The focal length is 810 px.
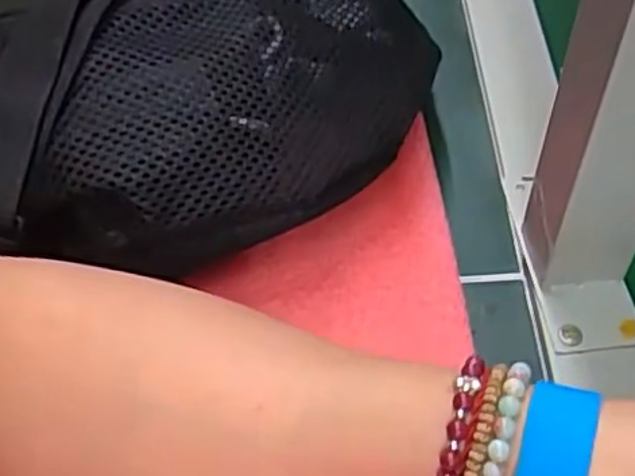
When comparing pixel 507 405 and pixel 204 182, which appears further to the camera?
pixel 204 182

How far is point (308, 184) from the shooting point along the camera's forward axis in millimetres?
314

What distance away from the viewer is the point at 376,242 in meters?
0.358

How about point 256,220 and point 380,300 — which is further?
point 380,300

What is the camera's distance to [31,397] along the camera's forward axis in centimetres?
24.9

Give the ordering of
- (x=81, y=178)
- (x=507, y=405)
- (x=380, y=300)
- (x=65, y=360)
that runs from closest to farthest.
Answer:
(x=507, y=405) → (x=65, y=360) → (x=81, y=178) → (x=380, y=300)

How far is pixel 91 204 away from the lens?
0.969ft

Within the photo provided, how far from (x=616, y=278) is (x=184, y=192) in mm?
186

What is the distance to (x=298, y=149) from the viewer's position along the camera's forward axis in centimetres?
32.1

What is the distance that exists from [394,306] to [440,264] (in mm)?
28

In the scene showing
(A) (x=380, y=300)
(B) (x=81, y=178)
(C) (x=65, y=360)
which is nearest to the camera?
(C) (x=65, y=360)

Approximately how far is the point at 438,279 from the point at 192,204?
111mm

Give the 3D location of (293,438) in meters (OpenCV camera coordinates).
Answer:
(-0.007, 0.058, 0.232)

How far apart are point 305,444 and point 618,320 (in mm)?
170

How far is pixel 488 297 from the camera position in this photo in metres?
0.355

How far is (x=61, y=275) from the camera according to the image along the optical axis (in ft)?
0.893

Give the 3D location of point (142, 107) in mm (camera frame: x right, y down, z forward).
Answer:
(-62, -47, 302)

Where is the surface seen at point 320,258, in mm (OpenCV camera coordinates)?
(1, 9, 356)

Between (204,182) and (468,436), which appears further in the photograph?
(204,182)

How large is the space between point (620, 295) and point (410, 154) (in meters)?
0.117

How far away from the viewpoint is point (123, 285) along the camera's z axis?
0.273 metres

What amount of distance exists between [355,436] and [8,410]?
0.106m

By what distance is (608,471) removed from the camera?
0.203 meters
